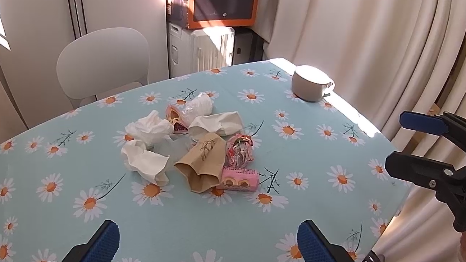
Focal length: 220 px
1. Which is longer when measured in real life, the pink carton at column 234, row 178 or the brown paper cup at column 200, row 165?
The brown paper cup.
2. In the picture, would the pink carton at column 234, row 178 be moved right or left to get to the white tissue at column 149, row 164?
Left.
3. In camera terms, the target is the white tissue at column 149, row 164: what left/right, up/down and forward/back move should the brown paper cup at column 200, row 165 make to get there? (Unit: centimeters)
Left 7.8 cm, up 0.2 cm, back 0.1 cm.
